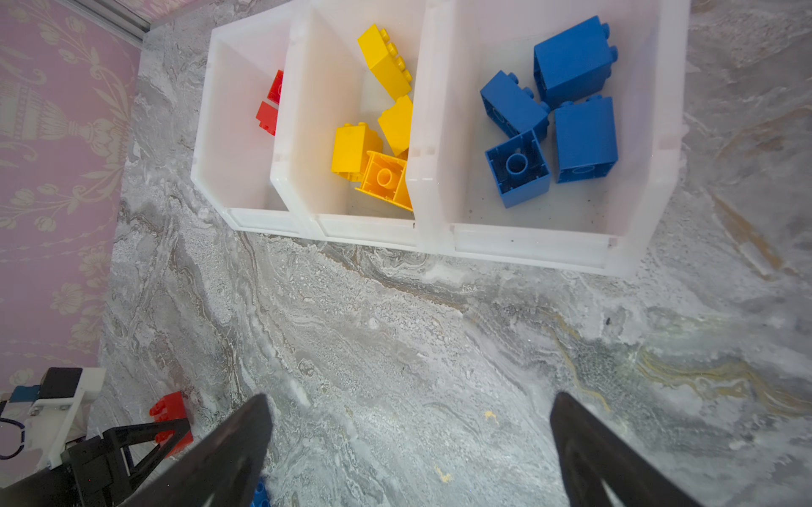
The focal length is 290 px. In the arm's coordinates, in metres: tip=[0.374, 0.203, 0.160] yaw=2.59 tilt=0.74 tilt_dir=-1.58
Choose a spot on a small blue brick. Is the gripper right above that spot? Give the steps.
Small blue brick: at (585, 122)
Spot straight below the gripper: (484, 341)
Error right in the image ≈ 0.074 m
Error up in the image ≈ 0.134 m
Image right, in the arm's axes = (cos(yaw), sin(yaw)) = (cos(2.59), sin(2.59)) = (-0.852, 0.524)
Image up, in the arm's axes = (-sin(yaw), cos(yaw)) = (-0.524, -0.852)
Move = error right * image right + error up * image up = 0.074 * (-0.852, 0.524) + 0.134 * (-0.524, -0.852) = (-0.133, -0.075) m
Target = tip + move = (0.374, 0.203) + (-0.133, -0.075) = (0.241, 0.128) m
Length of the move = sqrt((-0.133)^2 + (-0.075)^2) = 0.153 m
Lined up (within 0.02 m)? 0.153 >= 0.02, so no
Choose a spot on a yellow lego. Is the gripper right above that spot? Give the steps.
Yellow lego: at (387, 66)
Spot straight below the gripper: (484, 341)
Error right in the image ≈ -0.059 m
Error up in the image ≈ 0.207 m
Image right, in the arm's axes = (cos(yaw), sin(yaw)) = (cos(2.59), sin(2.59)) = (-0.852, 0.524)
Image up, in the arm's axes = (-sin(yaw), cos(yaw)) = (-0.524, -0.852)
Move = error right * image right + error up * image up = -0.059 * (-0.852, 0.524) + 0.207 * (-0.524, -0.852) = (-0.058, -0.207) m
Target = tip + move = (0.374, 0.203) + (-0.058, -0.207) = (0.316, -0.004) m
Length of the move = sqrt((-0.058)^2 + (-0.207)^2) = 0.215 m
Lined up (within 0.02 m)? 0.215 >= 0.02, so no
